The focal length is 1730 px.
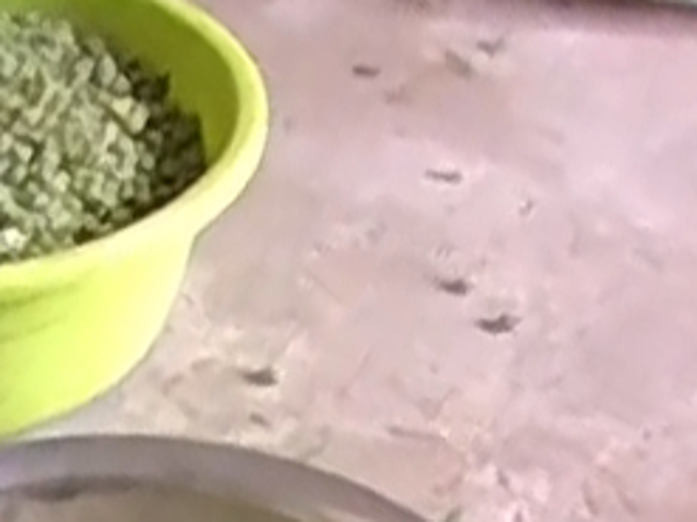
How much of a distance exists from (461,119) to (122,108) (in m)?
0.460

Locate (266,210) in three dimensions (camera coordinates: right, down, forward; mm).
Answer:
(-62, -38, 1301)

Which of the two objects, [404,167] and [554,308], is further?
[404,167]

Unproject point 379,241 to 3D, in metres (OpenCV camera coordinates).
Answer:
(0.024, -0.015, 1.326)

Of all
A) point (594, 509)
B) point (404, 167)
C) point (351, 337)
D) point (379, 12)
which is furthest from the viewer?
point (379, 12)

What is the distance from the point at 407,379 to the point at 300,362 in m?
0.078

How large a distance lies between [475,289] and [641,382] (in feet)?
0.454

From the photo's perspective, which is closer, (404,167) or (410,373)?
(410,373)

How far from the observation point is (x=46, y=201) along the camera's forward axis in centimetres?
106.3

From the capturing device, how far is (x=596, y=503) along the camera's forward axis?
1101mm

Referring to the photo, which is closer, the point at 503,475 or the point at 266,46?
the point at 503,475

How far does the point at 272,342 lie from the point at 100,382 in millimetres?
154

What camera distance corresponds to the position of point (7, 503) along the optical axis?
0.893 meters

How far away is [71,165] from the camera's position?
3.608 feet

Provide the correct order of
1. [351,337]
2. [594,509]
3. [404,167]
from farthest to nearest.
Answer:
[404,167], [351,337], [594,509]

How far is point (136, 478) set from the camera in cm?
89.4

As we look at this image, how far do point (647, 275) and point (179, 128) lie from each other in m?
0.382

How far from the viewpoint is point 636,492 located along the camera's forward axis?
1.119m

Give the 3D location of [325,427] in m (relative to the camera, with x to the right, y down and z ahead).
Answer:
(-0.015, 0.109, 1.136)

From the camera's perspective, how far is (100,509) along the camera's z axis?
902 millimetres

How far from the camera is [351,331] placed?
4.011ft

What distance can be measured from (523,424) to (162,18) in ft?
1.229

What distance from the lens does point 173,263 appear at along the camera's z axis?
111.2cm
